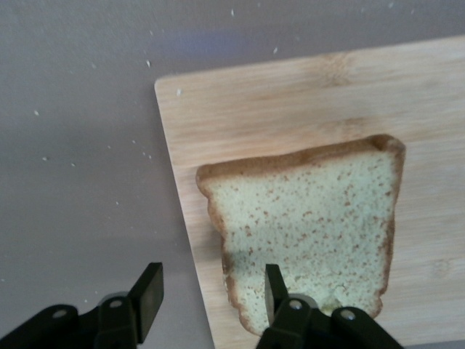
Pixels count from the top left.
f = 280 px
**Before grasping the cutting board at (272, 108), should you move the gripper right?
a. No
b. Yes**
b

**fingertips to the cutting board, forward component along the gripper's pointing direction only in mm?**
6 millimetres

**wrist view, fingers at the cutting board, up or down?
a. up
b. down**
a

